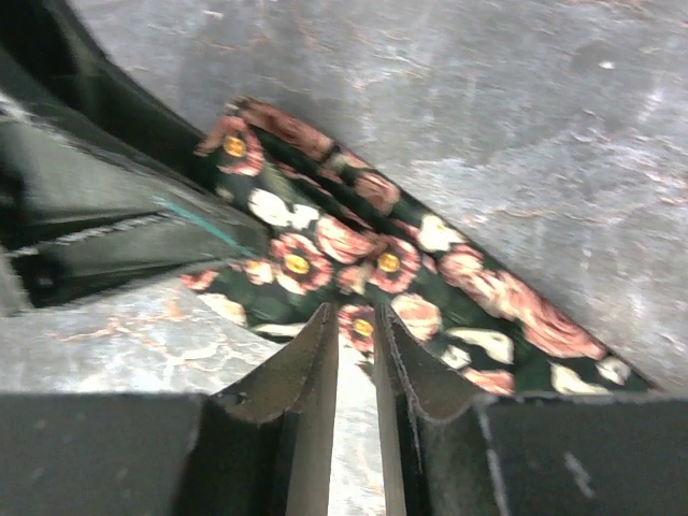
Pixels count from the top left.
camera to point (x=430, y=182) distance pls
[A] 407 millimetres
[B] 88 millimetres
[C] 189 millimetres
C
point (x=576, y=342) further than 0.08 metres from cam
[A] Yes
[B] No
A
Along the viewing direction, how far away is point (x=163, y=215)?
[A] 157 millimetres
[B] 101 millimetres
A
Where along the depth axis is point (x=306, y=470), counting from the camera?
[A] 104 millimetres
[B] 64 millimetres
B
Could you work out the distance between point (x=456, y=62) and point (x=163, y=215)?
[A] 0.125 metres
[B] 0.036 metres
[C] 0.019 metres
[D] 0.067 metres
A
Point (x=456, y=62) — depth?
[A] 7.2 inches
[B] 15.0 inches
A
